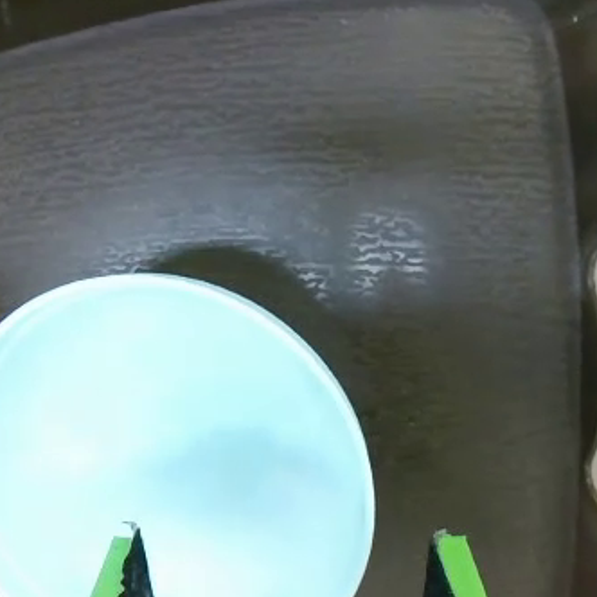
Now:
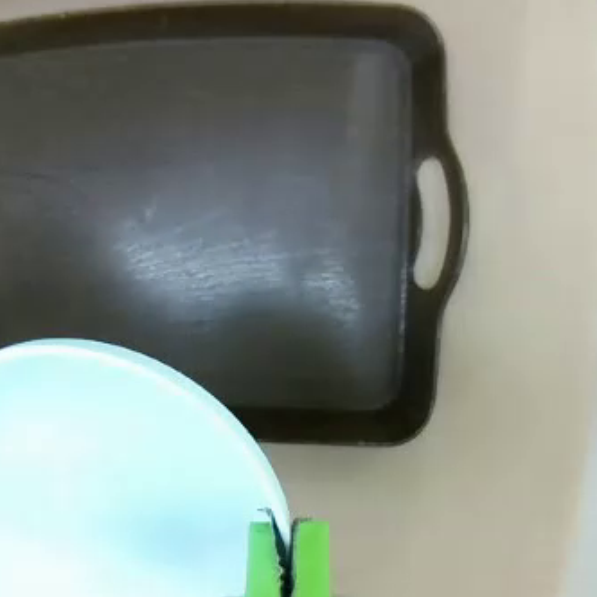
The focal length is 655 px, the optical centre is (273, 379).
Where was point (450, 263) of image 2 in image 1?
out of view
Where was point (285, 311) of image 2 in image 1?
hidden
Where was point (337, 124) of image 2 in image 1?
[417, 179]
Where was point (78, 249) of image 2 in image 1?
out of view
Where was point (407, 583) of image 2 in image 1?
out of view
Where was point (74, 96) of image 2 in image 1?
out of view
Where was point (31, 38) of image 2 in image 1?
out of view
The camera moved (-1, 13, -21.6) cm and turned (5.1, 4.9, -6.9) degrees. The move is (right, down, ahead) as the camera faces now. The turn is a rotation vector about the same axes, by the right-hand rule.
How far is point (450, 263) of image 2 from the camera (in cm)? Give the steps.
Same point in image 1: out of view, so can't triangulate
Depth ≈ 38.8 cm
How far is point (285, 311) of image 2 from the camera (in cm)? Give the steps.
Same point in image 1: hidden, so can't triangulate
Depth ≈ 42.8 cm
